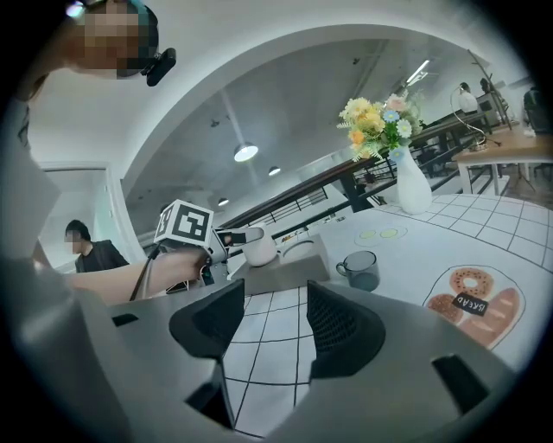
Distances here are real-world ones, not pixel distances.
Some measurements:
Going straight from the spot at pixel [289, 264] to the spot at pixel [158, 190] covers 16 feet.
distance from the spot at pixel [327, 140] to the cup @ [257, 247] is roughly 19 feet
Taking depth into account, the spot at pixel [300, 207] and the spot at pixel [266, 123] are 12 feet apart.
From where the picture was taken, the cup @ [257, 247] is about 1 foot away.
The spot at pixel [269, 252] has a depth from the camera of 1 foot.
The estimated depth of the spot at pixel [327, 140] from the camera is 15 feet.
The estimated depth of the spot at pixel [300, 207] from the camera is 20 feet.
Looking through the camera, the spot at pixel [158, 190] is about 11 feet away.
